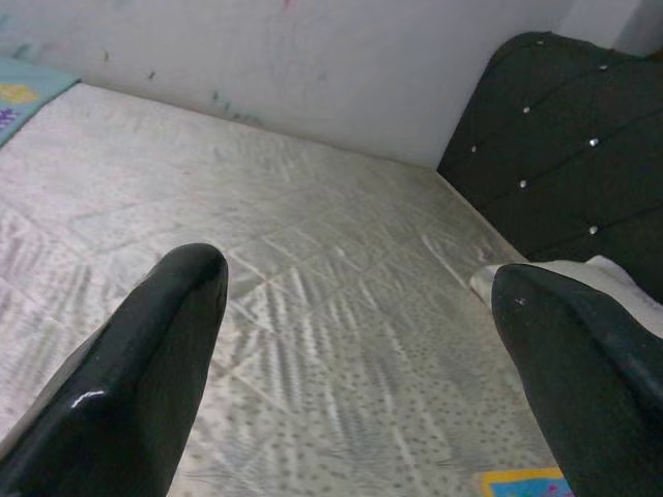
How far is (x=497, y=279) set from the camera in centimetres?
10.2

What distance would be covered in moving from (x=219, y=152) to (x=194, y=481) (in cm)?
83.9

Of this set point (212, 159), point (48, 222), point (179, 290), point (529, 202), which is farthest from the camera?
point (529, 202)

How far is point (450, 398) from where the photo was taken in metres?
0.633

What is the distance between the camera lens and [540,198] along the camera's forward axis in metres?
1.167

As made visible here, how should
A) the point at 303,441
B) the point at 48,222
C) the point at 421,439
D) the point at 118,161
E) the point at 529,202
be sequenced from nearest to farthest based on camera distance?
the point at 303,441 < the point at 421,439 < the point at 48,222 < the point at 118,161 < the point at 529,202

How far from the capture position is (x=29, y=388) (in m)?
0.436

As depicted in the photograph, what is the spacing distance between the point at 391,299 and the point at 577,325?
2.398ft

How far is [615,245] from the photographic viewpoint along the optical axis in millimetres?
970

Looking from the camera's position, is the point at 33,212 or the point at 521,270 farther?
the point at 33,212

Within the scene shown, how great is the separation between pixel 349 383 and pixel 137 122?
2.854 ft

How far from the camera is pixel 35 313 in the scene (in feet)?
1.685

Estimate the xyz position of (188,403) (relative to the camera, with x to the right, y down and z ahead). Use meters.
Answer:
(-0.028, 0.029, 0.079)

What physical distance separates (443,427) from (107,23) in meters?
1.268

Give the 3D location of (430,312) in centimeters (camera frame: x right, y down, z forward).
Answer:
(18.3, 12.4, 81.1)

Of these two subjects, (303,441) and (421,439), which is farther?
(421,439)

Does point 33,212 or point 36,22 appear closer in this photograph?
point 33,212

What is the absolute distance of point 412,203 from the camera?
4.109ft

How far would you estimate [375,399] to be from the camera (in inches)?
22.83

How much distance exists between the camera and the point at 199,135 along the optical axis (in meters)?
1.140

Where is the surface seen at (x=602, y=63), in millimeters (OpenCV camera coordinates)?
(688, -476, 1083)

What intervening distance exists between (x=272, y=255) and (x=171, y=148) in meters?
0.442

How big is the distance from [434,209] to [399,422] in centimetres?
82.2
